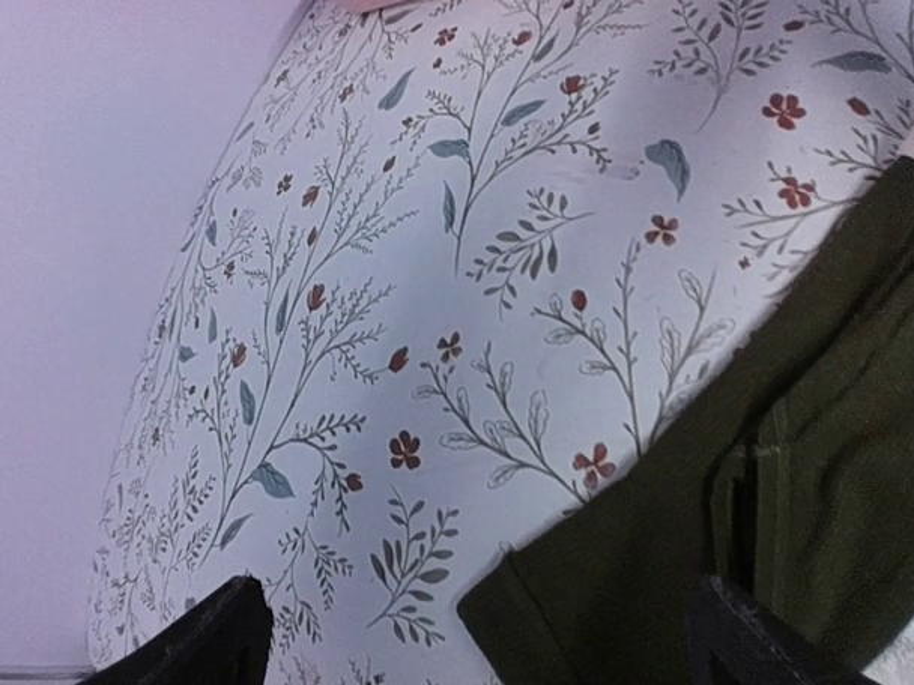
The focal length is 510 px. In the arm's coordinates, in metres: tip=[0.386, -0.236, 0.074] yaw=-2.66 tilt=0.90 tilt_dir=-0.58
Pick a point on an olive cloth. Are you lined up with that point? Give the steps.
Olive cloth: pixel (803, 481)
Where the gripper would land if lowered vertically: (590, 574)
Gap right in the image ≈ 0.066 m
Gap up in the image ≈ 0.023 m
Image right, in the arm's axes = (cos(yaw), sin(yaw)) = (cos(-2.66), sin(-2.66)) = (-0.886, -0.463)
Image up, in the arm's axes = (-sin(yaw), cos(yaw)) = (0.463, -0.886)
Move = gap right · image right + gap up · image up = 0.066 · (-0.886, -0.463) + 0.023 · (0.463, -0.886) = (-0.048, -0.051) m
Target = tip + move = (0.386, -0.236) + (-0.048, -0.051) = (0.338, -0.287) m
Distance to move = √((-0.048)² + (-0.051)²) = 0.070 m
Lined up (within 0.02 m)? 0.070 ≥ 0.02, so no
